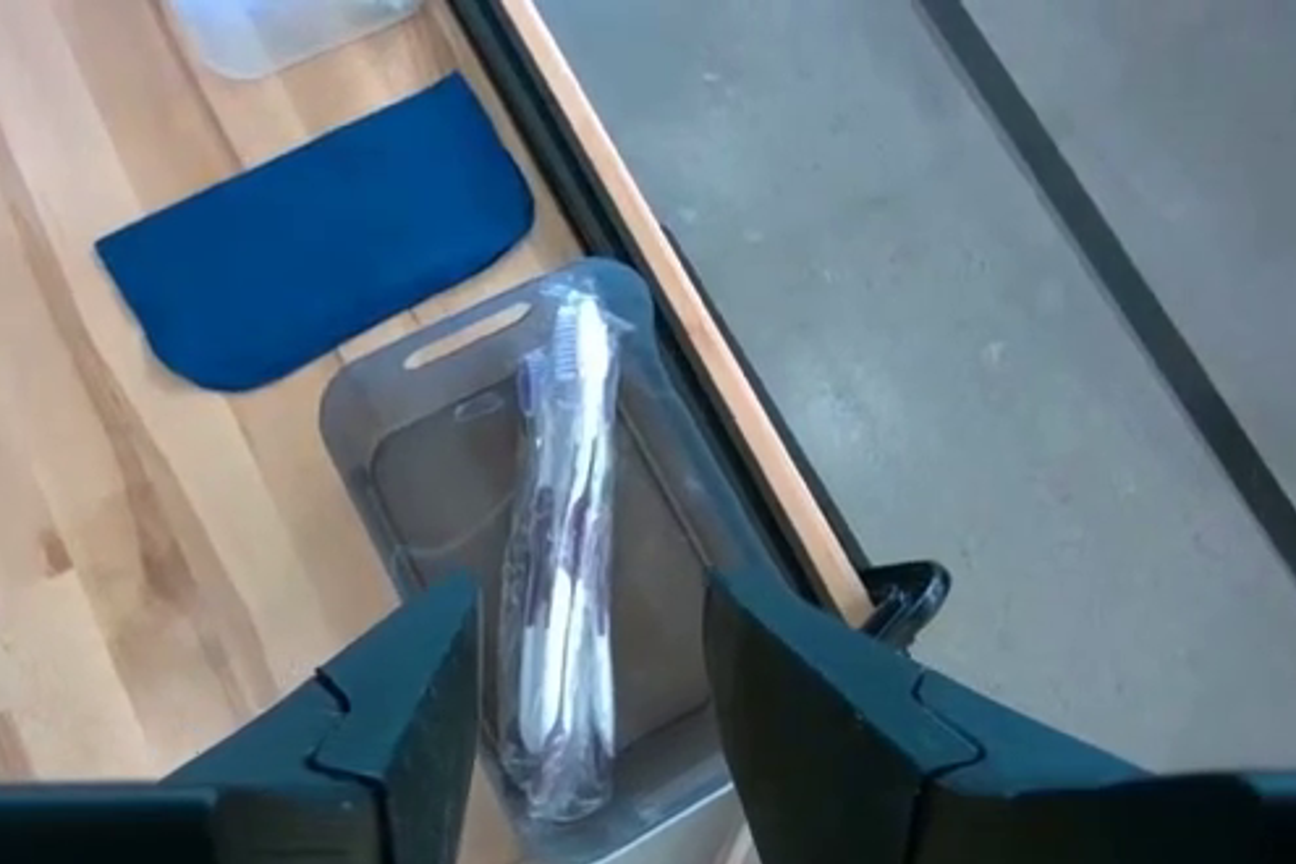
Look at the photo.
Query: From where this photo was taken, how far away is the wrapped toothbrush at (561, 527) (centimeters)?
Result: The depth is 33.9 cm.
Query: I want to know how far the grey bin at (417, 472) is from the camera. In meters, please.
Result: Maybe 0.387 m.
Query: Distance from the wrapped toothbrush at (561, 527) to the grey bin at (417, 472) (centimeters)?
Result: approx 8.2 cm
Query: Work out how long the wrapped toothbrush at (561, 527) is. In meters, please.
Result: Maybe 0.202 m.
